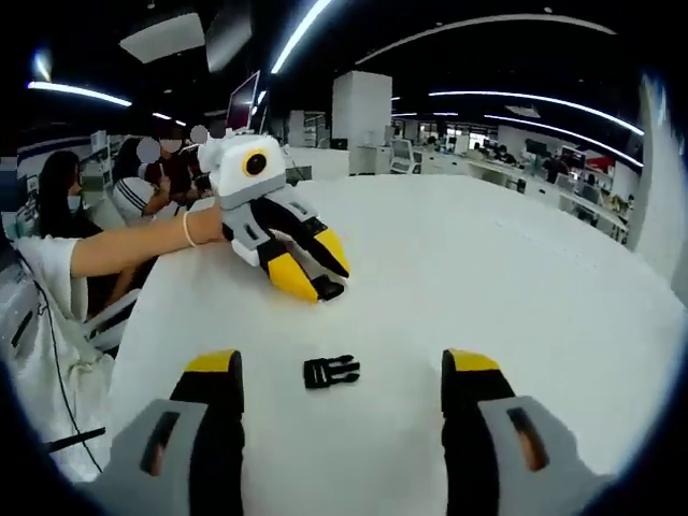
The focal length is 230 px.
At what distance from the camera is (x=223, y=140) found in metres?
0.19

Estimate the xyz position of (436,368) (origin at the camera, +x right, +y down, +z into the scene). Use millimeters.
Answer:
(64, 75, 133)

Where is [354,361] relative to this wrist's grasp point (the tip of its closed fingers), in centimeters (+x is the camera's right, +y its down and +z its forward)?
(-0.4, 1.4, 1.4)

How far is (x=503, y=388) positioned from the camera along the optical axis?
2.52 inches

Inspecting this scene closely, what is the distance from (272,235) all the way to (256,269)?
2.11 inches

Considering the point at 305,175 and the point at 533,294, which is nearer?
the point at 533,294

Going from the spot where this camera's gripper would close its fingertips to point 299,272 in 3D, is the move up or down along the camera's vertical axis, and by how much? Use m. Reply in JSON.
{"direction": "up", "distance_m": 0.043}

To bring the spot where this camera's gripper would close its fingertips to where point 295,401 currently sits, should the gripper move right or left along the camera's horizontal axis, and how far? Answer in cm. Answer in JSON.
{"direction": "left", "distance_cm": 4.0}

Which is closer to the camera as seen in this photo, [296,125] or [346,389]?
[346,389]

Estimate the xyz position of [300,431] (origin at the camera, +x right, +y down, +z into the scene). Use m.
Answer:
(-0.023, 0.095, 0.097)

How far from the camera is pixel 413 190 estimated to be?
58.3 cm

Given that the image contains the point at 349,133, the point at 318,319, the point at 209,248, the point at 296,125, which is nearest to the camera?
the point at 318,319

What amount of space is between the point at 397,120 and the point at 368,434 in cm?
664.9

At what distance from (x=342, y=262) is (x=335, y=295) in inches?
1.19

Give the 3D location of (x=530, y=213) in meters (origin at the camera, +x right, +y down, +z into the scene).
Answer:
(0.558, -0.133, 0.499)

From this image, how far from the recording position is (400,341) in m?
0.16

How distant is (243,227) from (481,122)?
5.91m

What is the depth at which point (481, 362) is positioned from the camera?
8.7 cm

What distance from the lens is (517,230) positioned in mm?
365

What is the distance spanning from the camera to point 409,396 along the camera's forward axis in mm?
117

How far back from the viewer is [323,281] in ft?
0.71

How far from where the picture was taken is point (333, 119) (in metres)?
4.50

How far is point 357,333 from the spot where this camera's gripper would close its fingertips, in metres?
0.04

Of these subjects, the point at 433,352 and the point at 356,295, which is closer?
the point at 433,352

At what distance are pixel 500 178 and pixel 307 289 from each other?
312.3 centimetres

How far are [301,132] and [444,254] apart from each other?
20.039 ft

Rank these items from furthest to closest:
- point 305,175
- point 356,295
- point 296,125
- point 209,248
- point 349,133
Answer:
point 296,125, point 349,133, point 305,175, point 209,248, point 356,295
